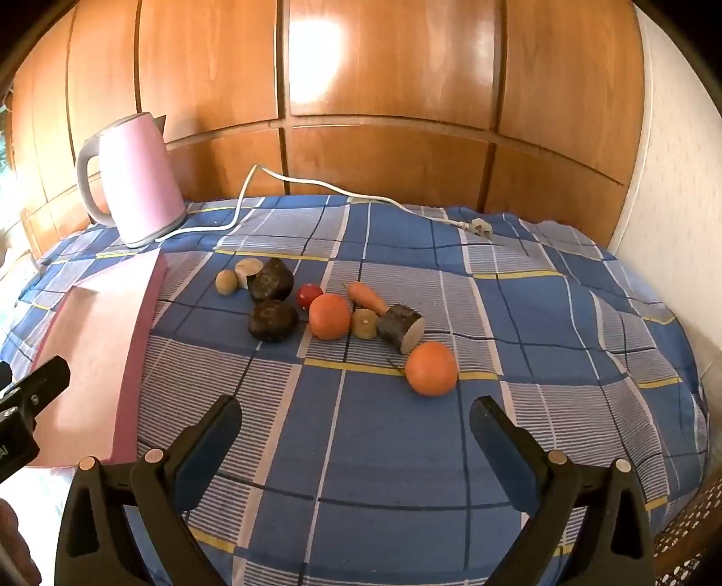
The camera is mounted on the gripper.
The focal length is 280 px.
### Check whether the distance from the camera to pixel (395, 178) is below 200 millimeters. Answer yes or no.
no

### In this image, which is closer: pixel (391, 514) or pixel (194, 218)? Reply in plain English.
The closer one is pixel (391, 514).

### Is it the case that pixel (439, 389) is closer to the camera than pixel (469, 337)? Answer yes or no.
yes

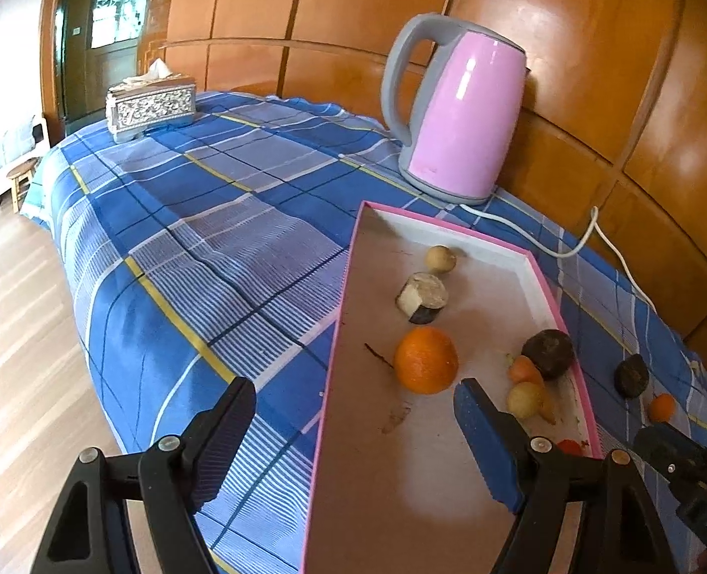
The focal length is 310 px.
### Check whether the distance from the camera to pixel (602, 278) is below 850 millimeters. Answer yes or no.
yes

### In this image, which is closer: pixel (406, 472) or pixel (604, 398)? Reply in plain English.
The closer one is pixel (406, 472).

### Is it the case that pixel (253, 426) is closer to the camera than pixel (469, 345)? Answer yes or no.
yes

